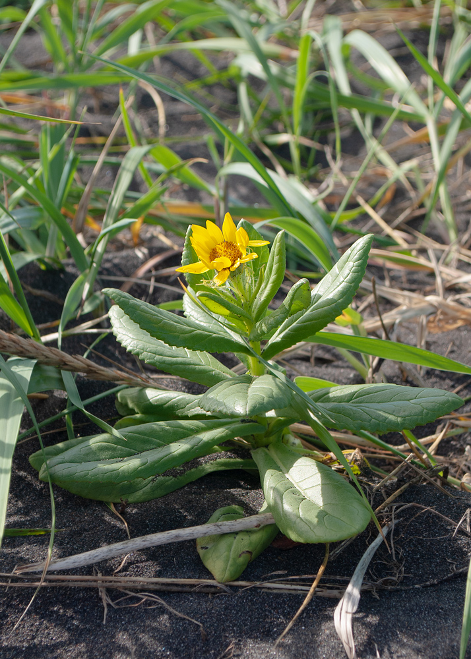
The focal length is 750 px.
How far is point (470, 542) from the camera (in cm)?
36.5
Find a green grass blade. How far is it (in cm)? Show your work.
Location: (211, 122)
Edge pixels: (90, 55), (290, 209)
Size in the image = √((290 − 90)² + (209 − 55)²) = 252 px
True size ≈ 15.5 cm
Depth = focal length × true size / size in the image = 750 × 15.5 / 252 = 46.1 cm
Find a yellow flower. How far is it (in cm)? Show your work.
Location: (220, 248)
Edge pixels: (177, 268), (268, 240)
Size in the image = √((268 − 177)² + (268 − 240)²) = 95 px
True size ≈ 4.6 cm
Depth = focal length × true size / size in the image = 750 × 4.6 / 95 = 36.3 cm
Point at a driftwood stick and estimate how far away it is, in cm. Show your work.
Location: (152, 542)
Edge pixels: (15, 570), (272, 516)
Size in the image = √((272 − 15)² + (570 − 516)²) = 263 px
True size ≈ 12.5 cm
Depth = focal length × true size / size in the image = 750 × 12.5 / 263 = 35.6 cm
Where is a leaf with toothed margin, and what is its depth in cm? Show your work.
Location: (177, 327)
Edge pixels: (103, 291), (251, 353)
Size in the image = √((251 − 103)² + (353 − 291)²) = 160 px
True size ≈ 7.8 cm
Depth = focal length × true size / size in the image = 750 × 7.8 / 160 = 36.6 cm
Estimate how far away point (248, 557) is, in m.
0.35
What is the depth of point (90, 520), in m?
0.38
